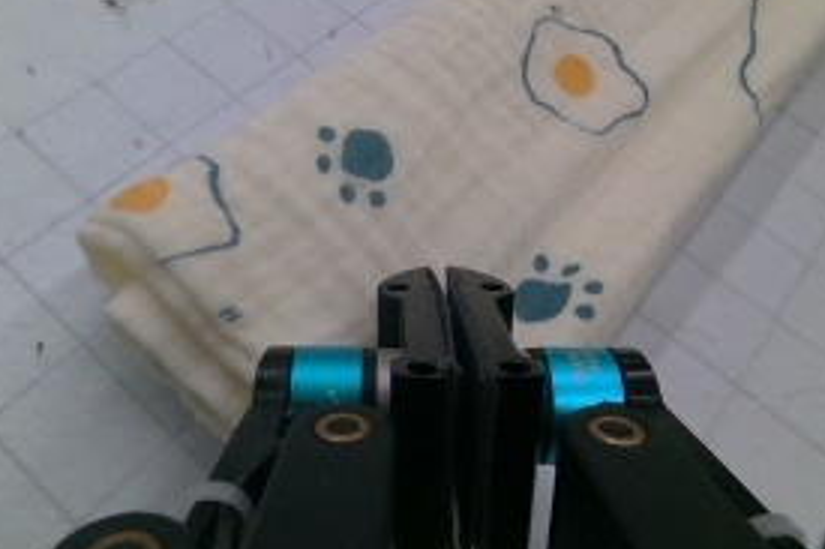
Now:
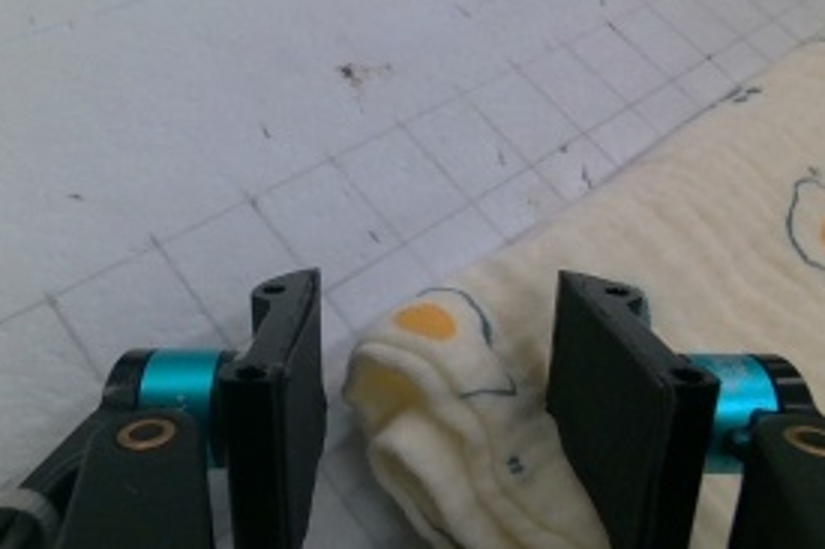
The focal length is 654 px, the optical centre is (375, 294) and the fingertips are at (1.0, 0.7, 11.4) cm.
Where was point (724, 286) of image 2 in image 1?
[461, 125]
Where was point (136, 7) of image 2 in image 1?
out of view
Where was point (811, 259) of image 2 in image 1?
[539, 99]
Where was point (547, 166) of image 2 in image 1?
[314, 53]
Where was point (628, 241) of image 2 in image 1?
[367, 92]
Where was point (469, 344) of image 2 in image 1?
[180, 206]
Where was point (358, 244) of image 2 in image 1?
[123, 153]
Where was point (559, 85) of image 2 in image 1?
out of view
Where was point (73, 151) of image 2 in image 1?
out of view
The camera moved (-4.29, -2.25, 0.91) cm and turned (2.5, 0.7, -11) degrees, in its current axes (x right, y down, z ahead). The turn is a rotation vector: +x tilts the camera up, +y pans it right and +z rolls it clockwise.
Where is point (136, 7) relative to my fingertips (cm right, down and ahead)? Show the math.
Same point in image 1: out of view, so can't triangulate
Estimated depth ≈ 14.3 cm
Right of the camera = (x - centre x) * depth / focal length = (136 - 375) * 14.3 / 654 = -5.2 cm
Down from the camera = (y - centre y) * depth / focal length = (7 - 294) * 14.3 / 654 = -6.3 cm
Offset = (right, down, depth) - fingertips = (-5.2, -6.3, 14.3) - (1.0, 0.7, 11.4) = (-6.2, -7.0, 2.9) cm
Between the fingers? no
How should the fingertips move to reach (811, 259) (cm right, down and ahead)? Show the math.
Same point in image 1: (539, 99)
Lens distortion: small
Corrected for the turn = (539, 99) rotated by (-2.5, -0.7, 11) degrees = (560, 164)
Shift in x = 560 - 811 = -251 px
Pixels from centre = 560 - 375 = 185 px
Depth = (focal length * move right - pixels from centre * move ahead) / shift = (654 * (-4.29) - 185 * 0.91) / (-251) = (-2805.66 - 168.35) / (-251) = -2974.01 / (-251) = 11.8 cm
Right of the camera = (x - centre x) * depth / focal length = (811 - 375) * 11.8 / 654 = 7.9 cm
Down from the camera = (y - centre y) * depth / focal length = (259 - 294) * 11.8 / 654 = -0.6 cm
Offset = (right, down, depth) - fingertips = (7.9, -0.6, 11.8) - (1.0, 0.7, 11.4) = (6.9, -1.3, 0.4) cm
Between the fingers? no
